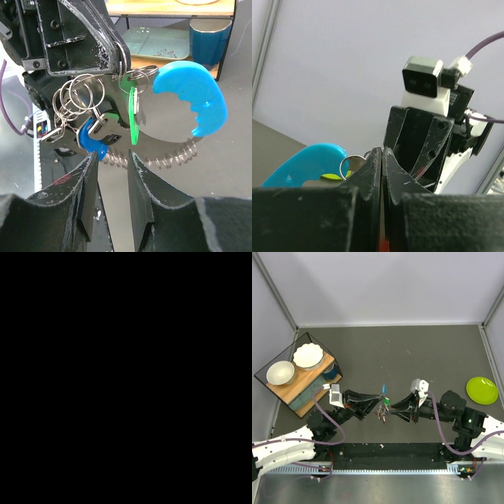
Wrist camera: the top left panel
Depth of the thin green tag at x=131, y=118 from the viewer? Depth: 0.131 m.
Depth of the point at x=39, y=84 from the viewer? Depth: 0.390 m.
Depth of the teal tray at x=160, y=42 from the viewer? Depth: 0.602 m.
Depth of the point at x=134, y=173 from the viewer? Depth: 0.106 m.
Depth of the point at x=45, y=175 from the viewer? Depth: 0.429 m.
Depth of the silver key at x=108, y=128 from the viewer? Depth: 0.147 m.
